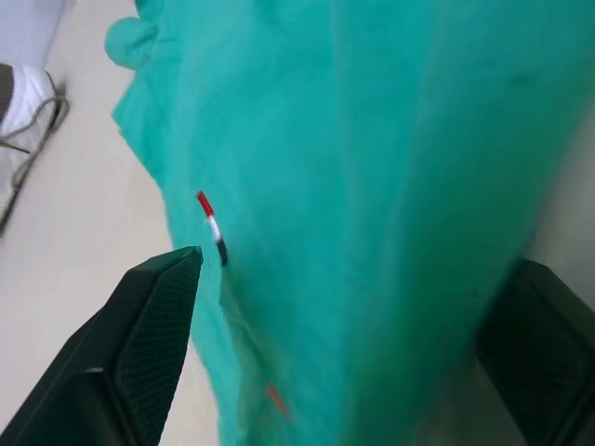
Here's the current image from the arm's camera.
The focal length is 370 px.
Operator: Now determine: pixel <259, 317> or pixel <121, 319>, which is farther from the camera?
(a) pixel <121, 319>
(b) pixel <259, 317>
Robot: b
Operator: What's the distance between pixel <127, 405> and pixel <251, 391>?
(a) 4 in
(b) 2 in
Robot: b
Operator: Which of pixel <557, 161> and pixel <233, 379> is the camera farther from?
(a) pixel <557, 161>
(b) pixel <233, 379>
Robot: b
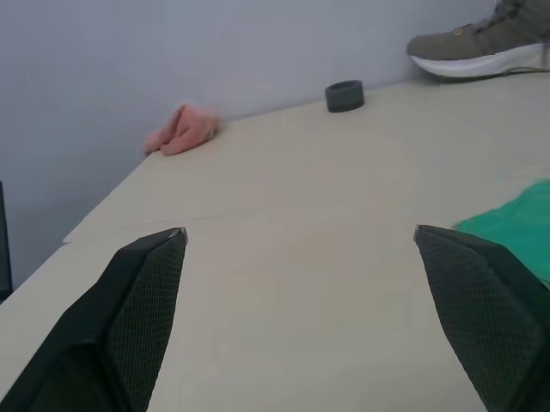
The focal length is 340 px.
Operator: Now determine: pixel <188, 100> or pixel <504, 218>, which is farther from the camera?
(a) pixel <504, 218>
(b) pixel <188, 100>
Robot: b
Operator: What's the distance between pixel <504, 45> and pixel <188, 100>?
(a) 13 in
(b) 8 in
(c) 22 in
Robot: c
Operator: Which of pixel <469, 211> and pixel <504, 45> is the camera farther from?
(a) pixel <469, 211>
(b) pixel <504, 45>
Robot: b
